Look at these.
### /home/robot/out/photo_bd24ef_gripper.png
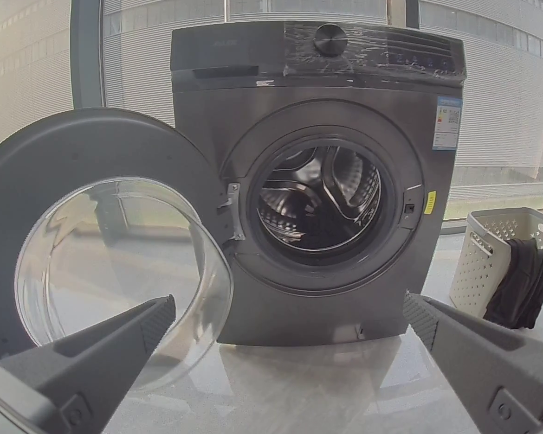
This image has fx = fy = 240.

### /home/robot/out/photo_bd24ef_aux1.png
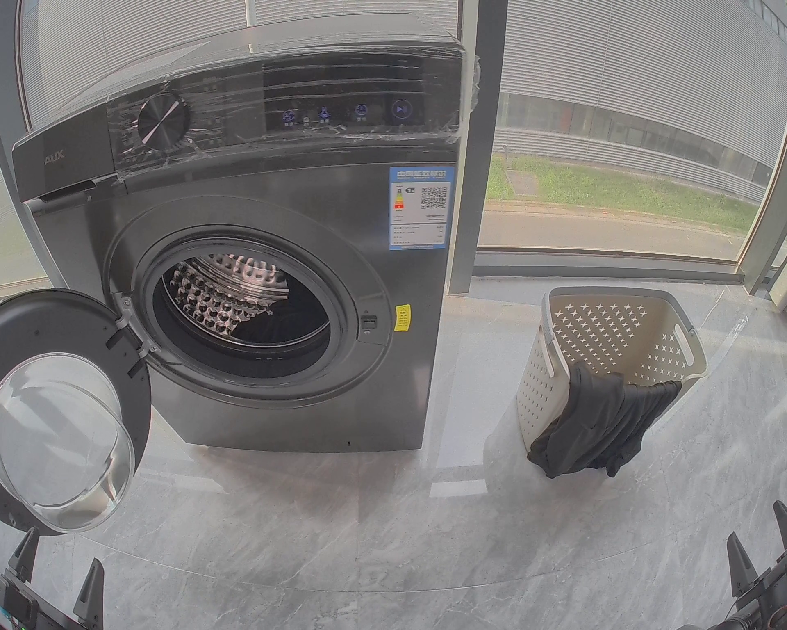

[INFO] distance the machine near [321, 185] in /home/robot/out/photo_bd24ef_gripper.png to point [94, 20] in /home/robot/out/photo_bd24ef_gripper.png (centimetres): 134.9
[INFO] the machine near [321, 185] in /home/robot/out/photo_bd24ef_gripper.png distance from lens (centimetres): 76.5
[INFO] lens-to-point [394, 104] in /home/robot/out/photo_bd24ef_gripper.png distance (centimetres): 38.7
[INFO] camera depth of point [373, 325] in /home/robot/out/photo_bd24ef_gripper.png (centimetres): 65.8
